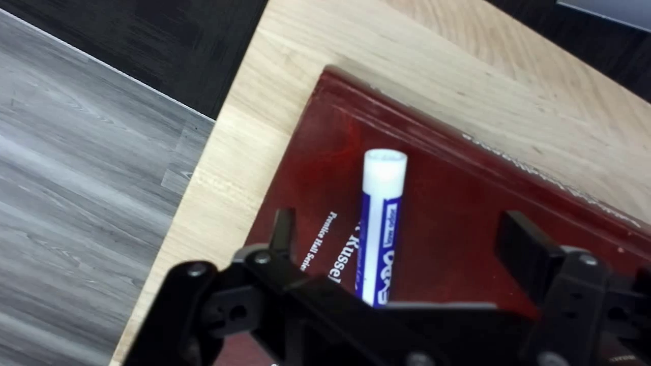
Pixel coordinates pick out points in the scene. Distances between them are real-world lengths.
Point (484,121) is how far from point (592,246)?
Approx. 82 mm.
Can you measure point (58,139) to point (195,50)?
Approx. 515 mm.
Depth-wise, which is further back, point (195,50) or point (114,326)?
Point (114,326).
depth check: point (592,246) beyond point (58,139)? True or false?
False.
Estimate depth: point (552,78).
Approx. 197 mm.
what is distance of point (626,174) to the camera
Approx. 213 mm.
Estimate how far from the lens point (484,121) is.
Approx. 206 mm.
